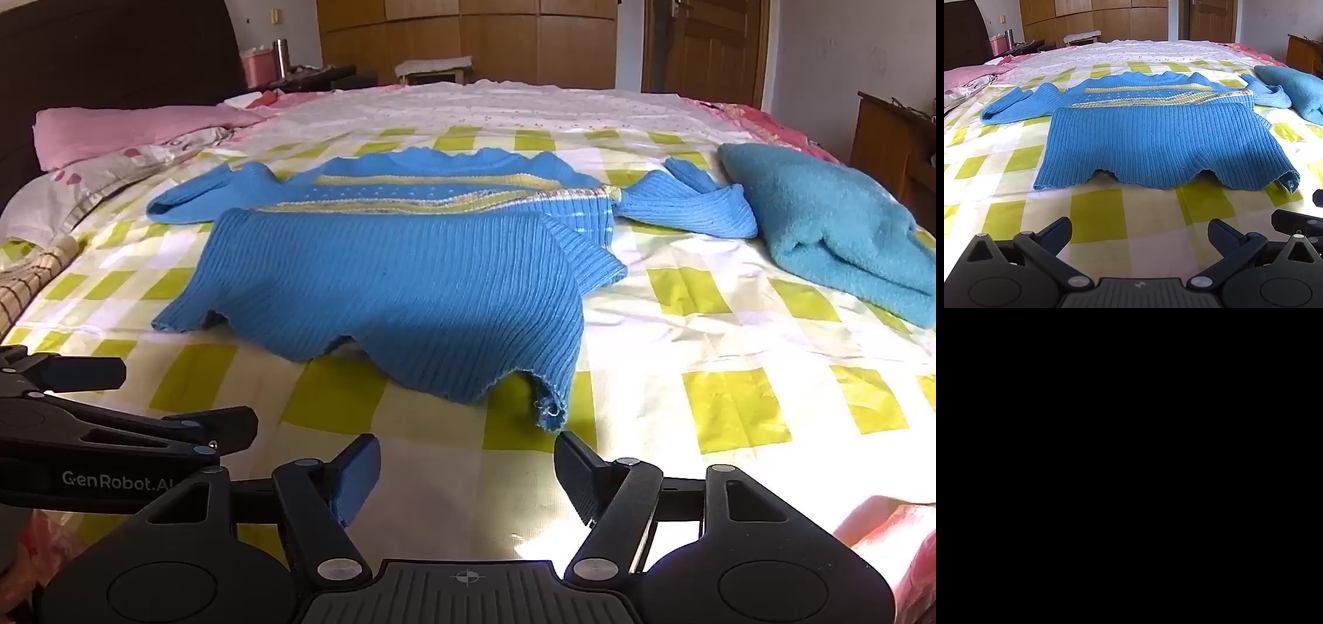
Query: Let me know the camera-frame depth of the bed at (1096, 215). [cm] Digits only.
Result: 20.5
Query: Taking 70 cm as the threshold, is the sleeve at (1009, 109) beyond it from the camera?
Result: nope
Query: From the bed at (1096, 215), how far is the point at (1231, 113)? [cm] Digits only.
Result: 23.3
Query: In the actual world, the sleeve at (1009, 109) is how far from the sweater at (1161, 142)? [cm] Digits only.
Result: 34.2
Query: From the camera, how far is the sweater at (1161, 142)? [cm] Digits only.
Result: 28.1
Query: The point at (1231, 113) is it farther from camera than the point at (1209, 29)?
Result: nope
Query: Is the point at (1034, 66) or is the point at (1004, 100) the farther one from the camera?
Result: point at (1034, 66)
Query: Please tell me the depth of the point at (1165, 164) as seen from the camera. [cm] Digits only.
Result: 24.8
